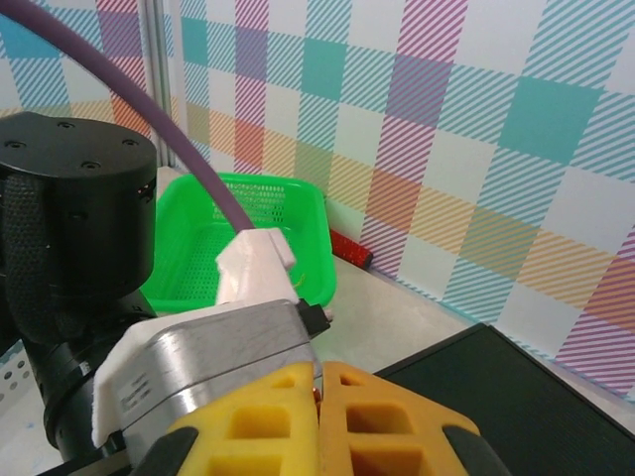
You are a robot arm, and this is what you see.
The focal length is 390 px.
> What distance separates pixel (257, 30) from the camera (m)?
approximately 0.710m
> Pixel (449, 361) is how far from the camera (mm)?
approximately 433mm
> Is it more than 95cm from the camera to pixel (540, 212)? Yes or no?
no
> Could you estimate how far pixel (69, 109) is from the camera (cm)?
approximately 82.2cm
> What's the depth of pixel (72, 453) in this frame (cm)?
approximately 14.3cm
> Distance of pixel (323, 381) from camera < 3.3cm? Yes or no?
no
